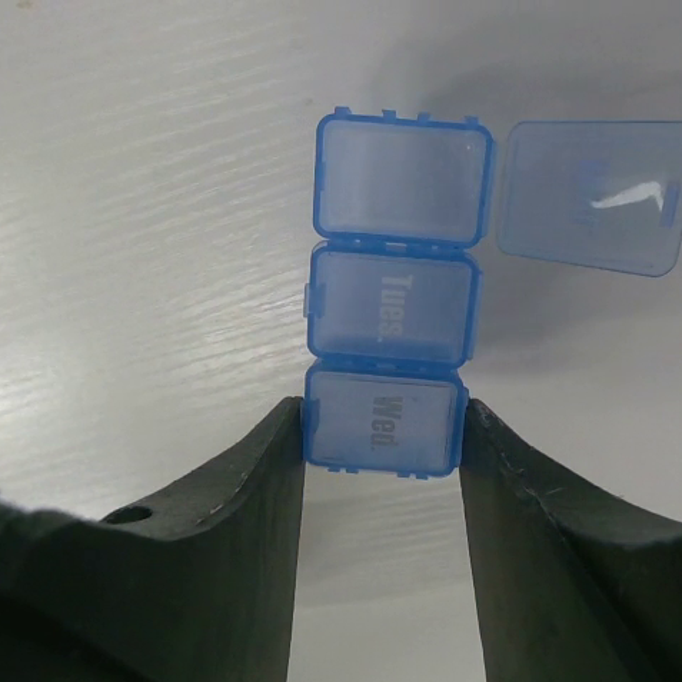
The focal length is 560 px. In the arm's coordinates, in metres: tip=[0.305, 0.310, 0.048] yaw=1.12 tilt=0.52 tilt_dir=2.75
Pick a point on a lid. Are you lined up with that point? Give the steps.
Lid: at (376, 421)
Going straight down, the gripper lands at: (383, 409)
Offset right in the picture ≈ -0.002 m
Offset up in the picture ≈ 0.001 m
Picture right, in the arm's axes = (cos(yaw), sin(yaw)) = (cos(1.12), sin(1.12)) = (0.436, 0.900)
Picture up, in the arm's axes = (-sin(yaw), cos(yaw)) = (-0.900, 0.436)
Move = offset right × picture right + offset up × picture up = -0.002 × (0.436, 0.900) + 0.001 × (-0.900, 0.436) = (-0.002, -0.001) m
New position = tip + move = (0.305, 0.310) + (-0.002, -0.001) = (0.303, 0.309) m
Length of the move = √((-0.002)² + (-0.001)²) = 0.002 m
Lined up (within 0.02 m)? 0.002 < 0.02, so yes
